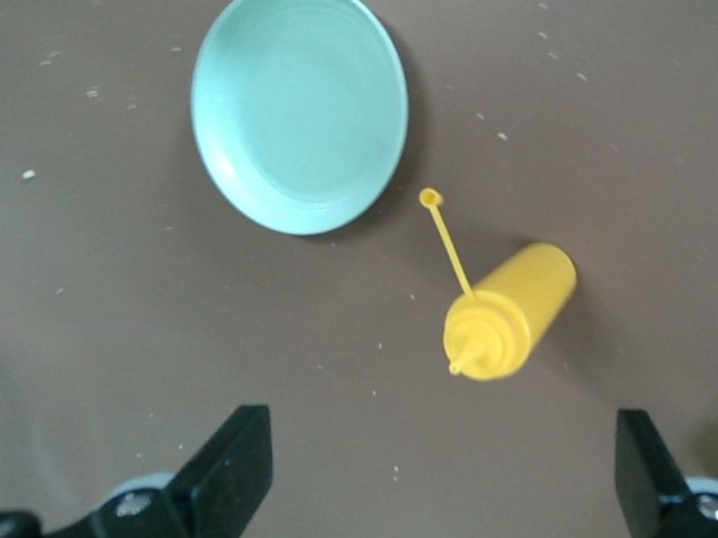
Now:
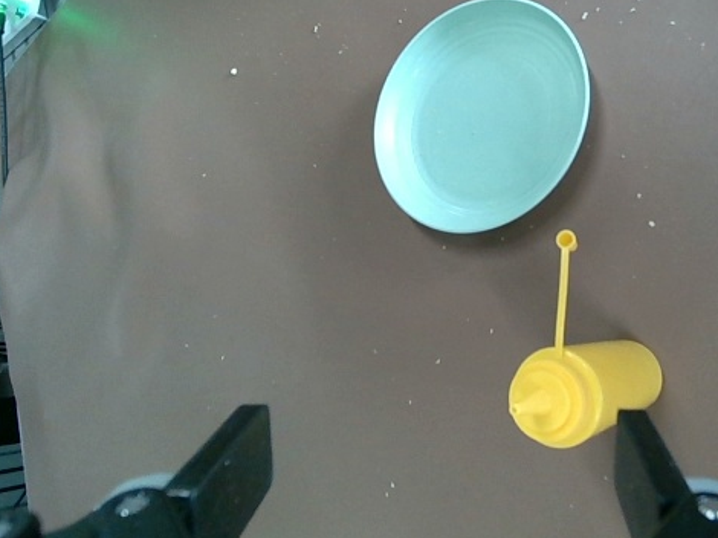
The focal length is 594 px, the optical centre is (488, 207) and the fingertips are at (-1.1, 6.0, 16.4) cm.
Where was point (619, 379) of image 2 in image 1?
[535, 288]
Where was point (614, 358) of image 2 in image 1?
[523, 272]
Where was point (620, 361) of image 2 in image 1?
[529, 272]
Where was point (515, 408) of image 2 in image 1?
[454, 366]
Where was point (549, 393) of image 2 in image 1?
[478, 337]
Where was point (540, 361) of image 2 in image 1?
[458, 313]
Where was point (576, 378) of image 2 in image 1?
[495, 312]
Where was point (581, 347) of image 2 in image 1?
[490, 278]
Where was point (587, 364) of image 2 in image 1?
[500, 294]
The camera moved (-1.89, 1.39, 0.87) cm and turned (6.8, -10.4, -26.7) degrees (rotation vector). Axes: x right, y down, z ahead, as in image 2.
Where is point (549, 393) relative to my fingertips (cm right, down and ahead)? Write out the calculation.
Same point in image 1: (478, 337)
Lens distortion: small
Without the rotation = (478, 337) rotated by (-6.8, 10.4, 26.7) degrees = (508, 417)
Shift in x = 508 - 549 = -41 px
Pixels from centre = 508 - 488 = 20 px
Depth = (focal length · move right - pixels from centre · move ahead) / shift = (594 · (-1.89) - 20 · 0.87) / (-41) = (-1122.66 - 17.4) / (-41) = -1140.06 / (-41) = 27.8 cm
Right of the camera = (x - centre x) · depth / focal length = (549 - 488) · 27.8 / 594 = 2.9 cm
Down from the camera = (y - centre y) · depth / focal length = (393 - 207) · 27.8 / 594 = 8.7 cm
From the fingertips = (right, down, depth) - fingertips = (2.9, 8.7, 27.8) - (-1.1, 6.0, 16.4) = (4.0, 2.7, 11.4) cm
Between the fingers? no
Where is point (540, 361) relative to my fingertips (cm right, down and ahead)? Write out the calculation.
Same point in image 1: (458, 313)
Lens distortion: small
Without the rotation = (458, 313) rotated by (-6.8, 10.4, 26.7) degrees = (501, 385)
Shift in x = 501 - 540 = -39 px
Pixels from centre = 501 - 488 = 13 px
Depth = (focal length · move right - pixels from centre · move ahead) / shift = (594 · (-1.89) - 13 · 0.87) / (-39) = (-1122.66 - 11.31) / (-39) = -1133.97 / (-39) = 29.1 cm
Right of the camera = (x - centre x) · depth / focal length = (540 - 488) · 29.1 / 594 = 2.5 cm
Down from the camera = (y - centre y) · depth / focal length = (361 - 207) · 29.1 / 594 = 7.5 cm
From the fingertips = (right, down, depth) - fingertips = (2.5, 7.5, 29.1) - (-1.1, 6.0, 16.4) = (3.6, 1.5, 12.7) cm
Between the fingers? no
